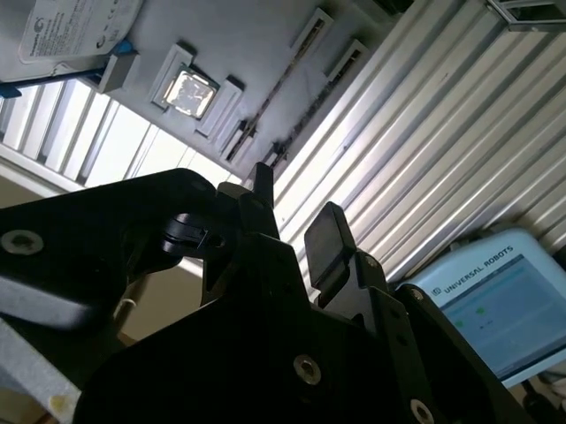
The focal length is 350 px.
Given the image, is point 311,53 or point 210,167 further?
point 210,167

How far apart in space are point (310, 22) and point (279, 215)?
0.184 m

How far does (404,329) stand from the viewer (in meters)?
0.085

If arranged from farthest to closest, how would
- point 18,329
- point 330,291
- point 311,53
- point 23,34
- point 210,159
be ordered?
point 210,159, point 311,53, point 23,34, point 330,291, point 18,329

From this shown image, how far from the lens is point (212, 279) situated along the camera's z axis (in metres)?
0.103

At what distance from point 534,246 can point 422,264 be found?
11.0cm

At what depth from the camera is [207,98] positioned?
300 mm

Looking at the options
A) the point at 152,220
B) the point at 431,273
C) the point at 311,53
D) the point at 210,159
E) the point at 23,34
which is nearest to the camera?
the point at 152,220

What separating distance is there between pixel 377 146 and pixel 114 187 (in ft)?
0.926

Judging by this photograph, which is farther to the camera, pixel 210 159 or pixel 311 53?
pixel 210 159

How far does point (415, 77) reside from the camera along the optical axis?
0.993ft

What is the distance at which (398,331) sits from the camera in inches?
3.27

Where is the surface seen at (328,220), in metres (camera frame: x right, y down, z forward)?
(0.019, 0.004, 0.144)

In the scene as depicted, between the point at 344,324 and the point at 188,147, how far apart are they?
0.283m

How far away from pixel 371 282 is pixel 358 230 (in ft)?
0.902

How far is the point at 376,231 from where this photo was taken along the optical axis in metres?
0.377

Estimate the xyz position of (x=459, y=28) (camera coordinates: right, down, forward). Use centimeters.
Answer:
(14.6, -15.0, 28.5)

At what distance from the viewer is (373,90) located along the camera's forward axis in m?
0.308

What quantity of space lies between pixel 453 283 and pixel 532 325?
0.411ft

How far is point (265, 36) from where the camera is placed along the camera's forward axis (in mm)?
281

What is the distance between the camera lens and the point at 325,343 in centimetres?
7.7

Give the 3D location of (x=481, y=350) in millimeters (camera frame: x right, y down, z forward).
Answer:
(244, 171, 425)

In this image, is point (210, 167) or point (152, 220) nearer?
point (152, 220)
